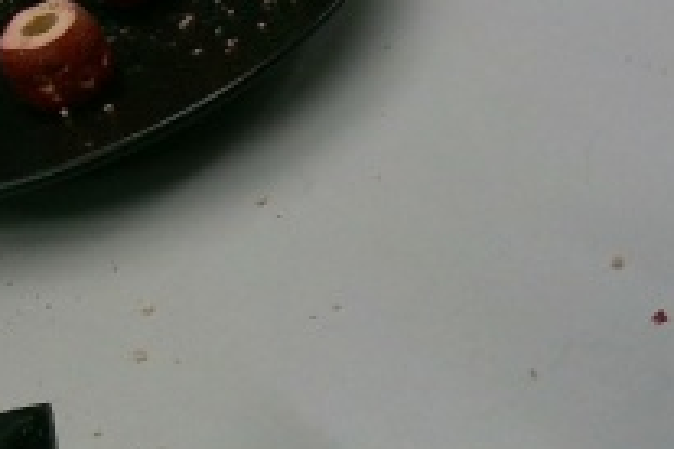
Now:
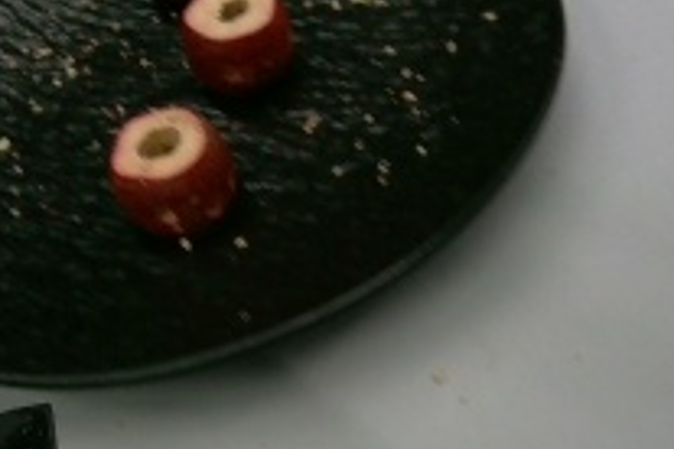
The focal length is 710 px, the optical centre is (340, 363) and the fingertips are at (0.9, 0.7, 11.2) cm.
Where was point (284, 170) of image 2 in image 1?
[156, 57]
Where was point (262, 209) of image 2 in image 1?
[132, 86]
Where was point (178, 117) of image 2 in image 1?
[57, 5]
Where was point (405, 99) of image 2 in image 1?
out of view
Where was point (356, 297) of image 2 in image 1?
[187, 112]
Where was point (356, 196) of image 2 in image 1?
[206, 66]
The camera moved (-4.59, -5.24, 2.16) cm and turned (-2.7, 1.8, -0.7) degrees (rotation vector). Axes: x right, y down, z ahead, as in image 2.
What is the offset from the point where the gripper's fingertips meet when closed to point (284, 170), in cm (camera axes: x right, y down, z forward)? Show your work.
Same point in image 1: (156, 57)
Lens distortion: small
Without the rotation = (156, 57) rotated by (2.7, -1.8, 0.7) degrees = (132, 11)
Shift in y = 11 − 170 = -159 px
Pixels from centre = 11 − 363 = -352 px
Depth = (focal length × move down − pixels from centre × move ahead) / shift = (710 × (-5.24) − (-352) × 2.16) / (-159) = (-3720.4 − (-760.32)) / (-159) = -2960.08 / (-159) = 18.6 cm
Right of the camera = (x − centre x) × depth / focal length = (284 − 340) × 18.6 / 710 = -1.5 cm
Down from the camera = (y − centre y) × depth / focal length = (170 − 363) × 18.6 / 710 = -5.1 cm
From the fingertips = (right, down, depth) − fingertips = (-1.5, -5.1, 18.6) − (0.9, 0.7, 11.2) = (-2.4, -5.8, 7.4) cm
Would closing now pinch that exact spot? no
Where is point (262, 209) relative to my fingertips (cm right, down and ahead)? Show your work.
Same point in image 1: (132, 86)
Lens distortion: small
Without the rotation = (132, 86) rotated by (2.7, -1.8, 0.7) degrees = (107, 41)
Shift in y = 41 − 209 = -168 px
Pixels from centre = 41 − 363 = -322 px
Depth = (focal length × move down − pixels from centre × move ahead) / shift = (710 × (-5.24) − (-322) × 2.16) / (-168) = (-3720.4 − (-695.52)) / (-168) = -3024.88 / (-168) = 18.0 cm
Right of the camera = (x − centre x) × depth / focal length = (262 − 340) × 18.0 / 710 = -2.0 cm
Down from the camera = (y − centre y) × depth / focal length = (209 − 363) × 18.0 / 710 = -3.9 cm
From the fingertips = (right, down, depth) − fingertips = (-2.0, -3.9, 18.0) − (0.9, 0.7, 11.2) = (-2.9, -4.6, 6.8) cm
Would closing now pinch that exact spot? no
